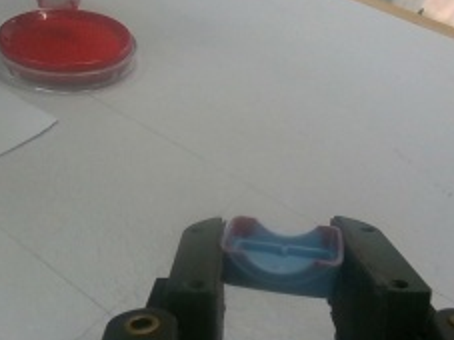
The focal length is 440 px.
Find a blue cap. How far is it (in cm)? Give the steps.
Position in the image: (281, 259)
Edge pixels: (277, 291), (283, 235)
Span in pixels = √((283 − 277)² + (291 − 235)²) = 56 px
True span ≈ 1.1 cm
Distance from the camera = focal length × true span ÷ span in pixels = 440 × 1.1 ÷ 56 = 8.6 cm
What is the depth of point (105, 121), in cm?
22.8
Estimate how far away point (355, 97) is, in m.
0.29
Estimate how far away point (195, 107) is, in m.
0.25
